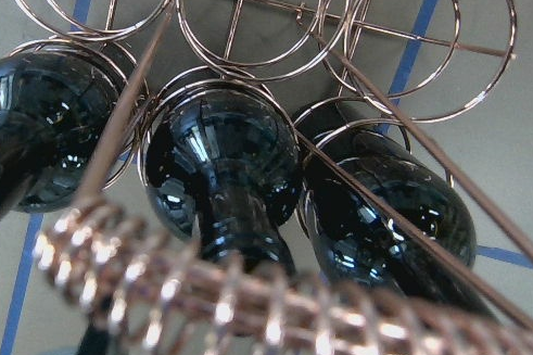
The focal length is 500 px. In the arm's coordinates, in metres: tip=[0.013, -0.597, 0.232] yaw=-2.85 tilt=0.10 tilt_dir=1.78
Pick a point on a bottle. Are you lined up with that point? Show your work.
Bottle: at (32, 114)
Where the gripper would land: (213, 144)
Error right in the picture ≈ -0.074 m
Error up in the picture ≈ 0.058 m
Picture right, in the arm's axes = (cos(yaw), sin(yaw)) = (cos(-2.85), sin(-2.85)) = (-0.958, -0.287)
Picture up, in the arm's axes = (-sin(yaw), cos(yaw)) = (0.287, -0.958)
Move = error right × picture right + error up × picture up = -0.074 × (-0.958, -0.287) + 0.058 × (0.287, -0.958) = (0.088, -0.034) m
New position = tip + move = (0.013, -0.597) + (0.088, -0.034) = (0.101, -0.631) m
Distance to move = √(0.088² + (-0.034)²) = 0.094 m
Lined up (within 0.02 m)? 0.094 ≥ 0.02, so no
